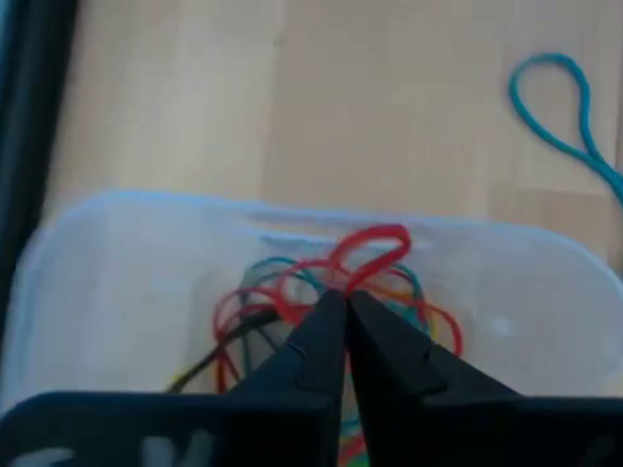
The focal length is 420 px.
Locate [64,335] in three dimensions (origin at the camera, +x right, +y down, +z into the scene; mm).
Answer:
(-109, 45, 183)

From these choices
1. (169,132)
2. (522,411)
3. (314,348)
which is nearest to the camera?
(522,411)

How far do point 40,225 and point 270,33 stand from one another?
136 millimetres

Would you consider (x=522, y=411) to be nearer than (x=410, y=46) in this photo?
Yes

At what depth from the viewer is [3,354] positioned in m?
0.185

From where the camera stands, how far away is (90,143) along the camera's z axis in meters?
0.192

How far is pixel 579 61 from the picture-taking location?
0.547ft

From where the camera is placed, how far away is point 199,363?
0.173 m

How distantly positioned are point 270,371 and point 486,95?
0.496 feet

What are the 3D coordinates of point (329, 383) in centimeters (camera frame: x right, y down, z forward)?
(0.3, 2.2, 6.1)

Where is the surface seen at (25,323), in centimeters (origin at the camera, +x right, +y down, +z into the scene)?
(-12.9, 4.1, 18.6)

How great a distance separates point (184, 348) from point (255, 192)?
72 millimetres

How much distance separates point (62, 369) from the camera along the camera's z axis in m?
0.181

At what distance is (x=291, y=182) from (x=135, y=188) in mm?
70

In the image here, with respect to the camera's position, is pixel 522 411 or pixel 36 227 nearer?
pixel 522 411

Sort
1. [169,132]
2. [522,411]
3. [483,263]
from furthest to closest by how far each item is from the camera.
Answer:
[169,132] → [483,263] → [522,411]

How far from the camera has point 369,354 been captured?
8.3 centimetres

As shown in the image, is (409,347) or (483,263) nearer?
(409,347)

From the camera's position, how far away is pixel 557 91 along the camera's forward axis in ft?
0.547

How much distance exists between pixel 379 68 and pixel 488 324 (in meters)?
0.113

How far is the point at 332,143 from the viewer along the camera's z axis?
17.6 cm

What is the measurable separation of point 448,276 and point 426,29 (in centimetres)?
10.4

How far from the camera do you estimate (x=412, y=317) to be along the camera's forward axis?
0.163 meters
